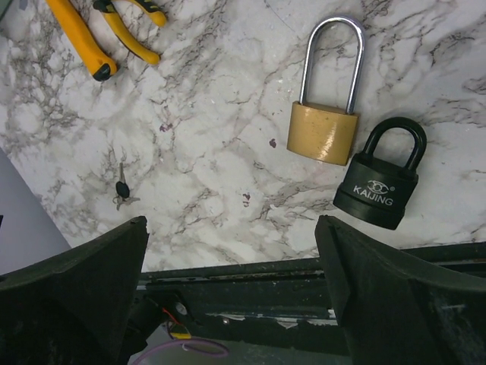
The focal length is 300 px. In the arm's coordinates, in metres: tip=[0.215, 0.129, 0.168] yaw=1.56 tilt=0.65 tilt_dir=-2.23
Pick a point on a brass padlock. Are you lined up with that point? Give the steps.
Brass padlock: at (321, 131)
Going straight down, the gripper lands at: (324, 140)
Offset right in the picture ≈ -0.003 m
Offset up in the picture ≈ 0.008 m
Picture right, in the arm's axes = (cos(yaw), sin(yaw)) = (cos(1.56), sin(1.56)) = (0.011, 1.000)
Picture up, in the arm's axes = (-sin(yaw), cos(yaw)) = (-1.000, 0.011)
Move = offset right × picture right + offset up × picture up = -0.003 × (0.011, 1.000) + 0.008 × (-1.000, 0.011) = (-0.008, -0.003) m
Goal = tip + move = (0.215, 0.129) + (-0.008, -0.003) = (0.207, 0.126) m
Distance to move = √((-0.008)² + (-0.003)²) = 0.009 m
Lined up (within 0.02 m)? 0.009 < 0.02, so yes
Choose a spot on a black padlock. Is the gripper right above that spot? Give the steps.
Black padlock: at (375, 190)
Going straight down, the gripper lands at: (324, 140)
Offset right in the picture ≈ 0.048 m
Offset up in the picture ≈ -0.031 m
Picture right, in the arm's axes = (cos(yaw), sin(yaw)) = (cos(1.56), sin(1.56)) = (0.011, 1.000)
Picture up, in the arm's axes = (-sin(yaw), cos(yaw)) = (-1.000, 0.011)
Move = offset right × picture right + offset up × picture up = 0.048 × (0.011, 1.000) + (-0.031) × (-1.000, 0.011) = (0.032, 0.048) m
Goal = tip + move = (0.215, 0.129) + (0.032, 0.048) = (0.247, 0.177) m
Distance to move = √(0.032² + 0.048²) = 0.058 m
Lined up (within 0.02 m)? 0.058 ≥ 0.02, so no
